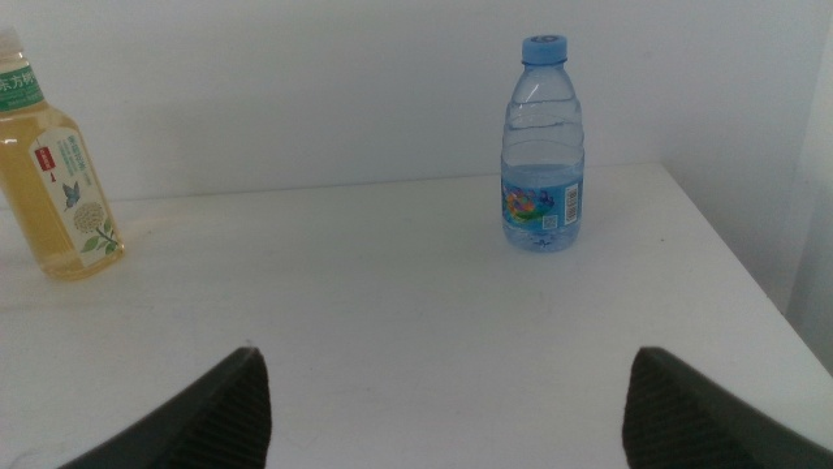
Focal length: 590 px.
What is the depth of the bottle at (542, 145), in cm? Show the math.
Real size ~ 16.6 cm
Edge pixels: (542, 35), (542, 250)
Size in the image = 250 - 35 = 215 px
Depth = focal length * real size / size in the image = 590 * 16.6 / 215 = 45.6 cm
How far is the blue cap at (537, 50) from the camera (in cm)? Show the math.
Real size ~ 3.1 cm
Edge pixels: (522, 50), (565, 50)
Size in the image = 565 - 522 = 43 px
Depth = focal length * real size / size in the image = 590 * 3.1 / 43 = 42.5 cm
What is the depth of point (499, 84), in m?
0.590
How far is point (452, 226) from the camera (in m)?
0.544
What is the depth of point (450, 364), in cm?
37.6
